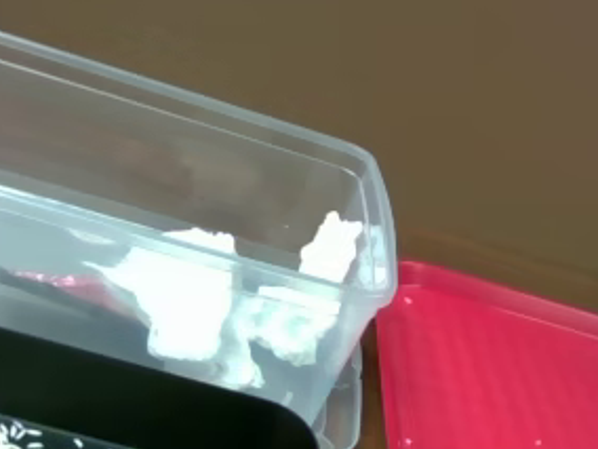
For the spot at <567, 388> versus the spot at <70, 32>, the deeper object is the spot at <70, 32>.
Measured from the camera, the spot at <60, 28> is 57.3 cm away.
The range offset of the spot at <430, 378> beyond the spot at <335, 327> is 12.8 cm.
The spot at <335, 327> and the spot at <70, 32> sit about 39.8 cm from each other.
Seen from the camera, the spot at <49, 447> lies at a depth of 29.5 cm.
